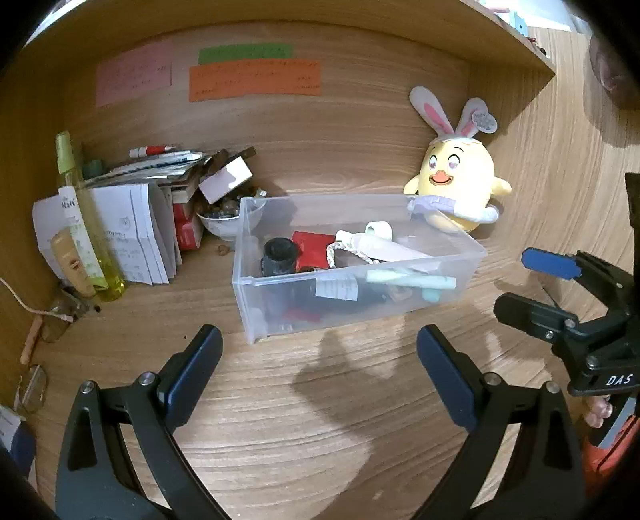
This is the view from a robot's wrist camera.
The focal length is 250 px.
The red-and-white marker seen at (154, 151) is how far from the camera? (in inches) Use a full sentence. Seen from the camera, the red-and-white marker seen at (154, 151) lies at a depth of 12 inches.
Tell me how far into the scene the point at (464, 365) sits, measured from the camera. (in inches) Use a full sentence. The point at (464, 365) is at a depth of 3 inches.
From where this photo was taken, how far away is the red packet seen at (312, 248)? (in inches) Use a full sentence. From where the picture was taken, the red packet seen at (312, 248) is about 12 inches away.
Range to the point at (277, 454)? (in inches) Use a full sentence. The image puts the point at (277, 454) at a depth of 5 inches.
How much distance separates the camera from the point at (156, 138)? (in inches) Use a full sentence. From the lens, the point at (156, 138) is about 12 inches away.
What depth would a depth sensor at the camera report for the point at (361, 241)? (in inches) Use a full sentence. From the viewpoint of this photo, the point at (361, 241) is 13 inches away.
